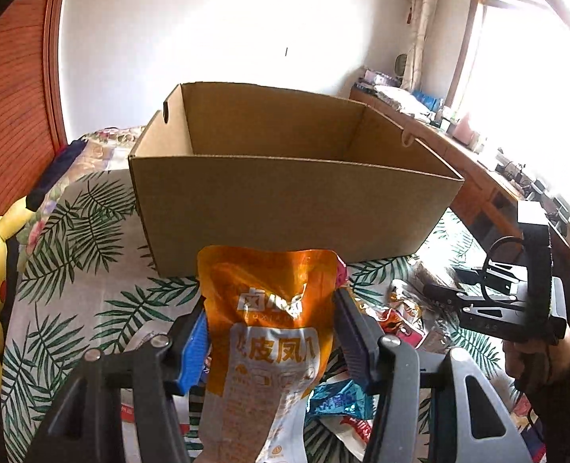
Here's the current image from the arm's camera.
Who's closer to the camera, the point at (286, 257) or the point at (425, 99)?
point at (286, 257)

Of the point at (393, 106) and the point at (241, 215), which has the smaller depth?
point at (241, 215)

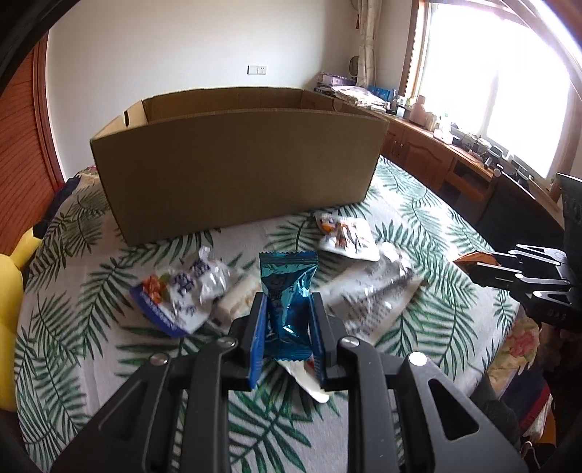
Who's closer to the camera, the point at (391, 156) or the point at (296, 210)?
point at (296, 210)

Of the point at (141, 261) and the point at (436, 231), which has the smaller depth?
point at (141, 261)

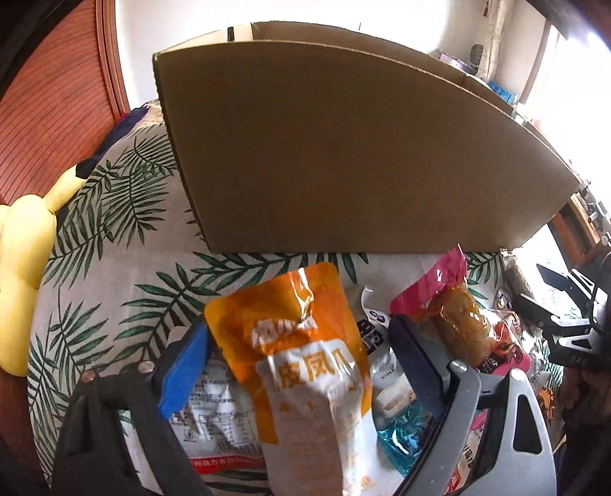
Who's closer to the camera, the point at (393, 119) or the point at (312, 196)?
point at (393, 119)

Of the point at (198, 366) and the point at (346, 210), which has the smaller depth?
point at (198, 366)

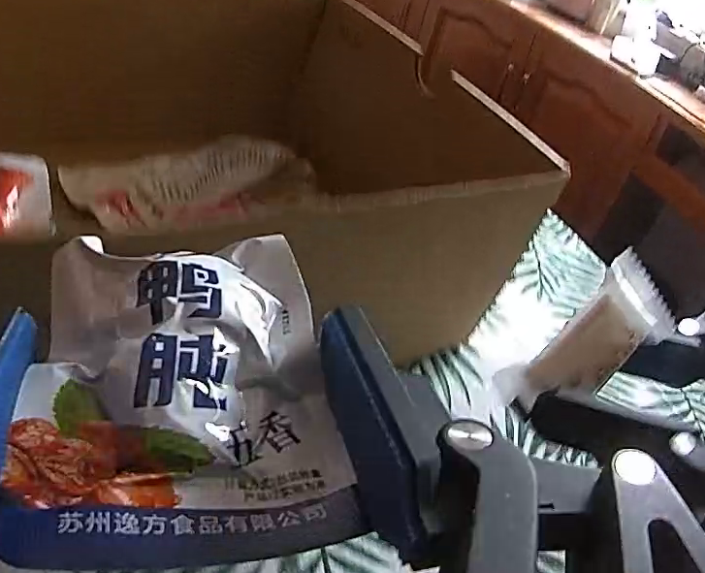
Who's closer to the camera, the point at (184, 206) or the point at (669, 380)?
point at (669, 380)

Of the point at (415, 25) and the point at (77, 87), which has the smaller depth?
point at (77, 87)

